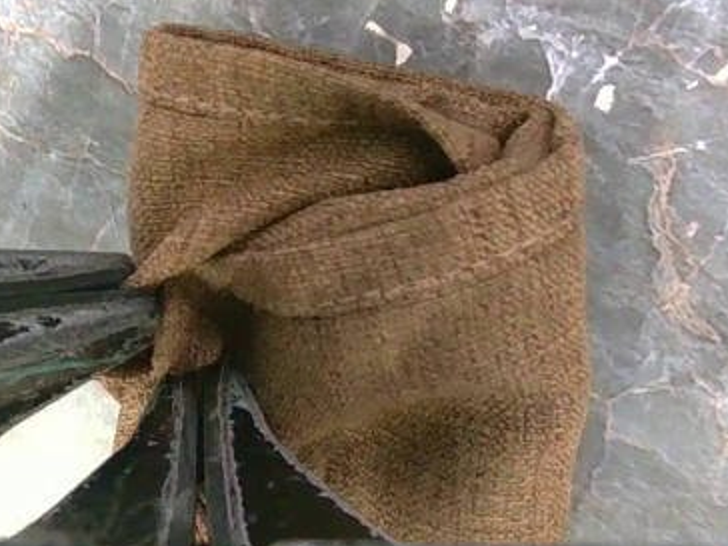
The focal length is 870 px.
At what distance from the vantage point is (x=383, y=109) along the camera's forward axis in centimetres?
12.5

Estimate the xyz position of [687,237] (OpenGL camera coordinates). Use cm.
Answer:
(4.7, 0.5, -13.9)

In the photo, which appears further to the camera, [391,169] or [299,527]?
[391,169]

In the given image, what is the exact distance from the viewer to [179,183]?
13.2 cm

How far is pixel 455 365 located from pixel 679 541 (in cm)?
5.4

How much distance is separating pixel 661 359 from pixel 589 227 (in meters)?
0.024

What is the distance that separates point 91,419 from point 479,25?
107 millimetres

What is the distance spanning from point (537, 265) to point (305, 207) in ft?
0.108

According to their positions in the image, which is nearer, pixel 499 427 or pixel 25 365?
pixel 25 365

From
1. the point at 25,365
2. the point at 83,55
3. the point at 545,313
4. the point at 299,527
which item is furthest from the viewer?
the point at 83,55

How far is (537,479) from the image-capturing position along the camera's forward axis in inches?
5.32

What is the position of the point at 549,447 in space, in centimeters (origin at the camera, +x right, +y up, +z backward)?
(2.7, -2.6, -13.4)

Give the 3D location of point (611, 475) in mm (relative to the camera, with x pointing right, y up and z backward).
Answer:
(40, -33, -150)

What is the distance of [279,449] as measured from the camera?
104 millimetres

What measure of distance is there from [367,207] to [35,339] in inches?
1.88

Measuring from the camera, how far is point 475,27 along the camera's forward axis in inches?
5.50

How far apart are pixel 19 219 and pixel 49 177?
0.012 metres

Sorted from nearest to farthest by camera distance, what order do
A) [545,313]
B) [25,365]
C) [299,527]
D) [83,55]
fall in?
1. [299,527]
2. [25,365]
3. [545,313]
4. [83,55]

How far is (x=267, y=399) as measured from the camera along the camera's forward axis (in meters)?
0.133

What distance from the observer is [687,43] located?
0.134 metres

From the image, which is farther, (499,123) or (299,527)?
(499,123)

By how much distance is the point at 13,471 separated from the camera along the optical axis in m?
0.182

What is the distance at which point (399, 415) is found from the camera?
0.431ft
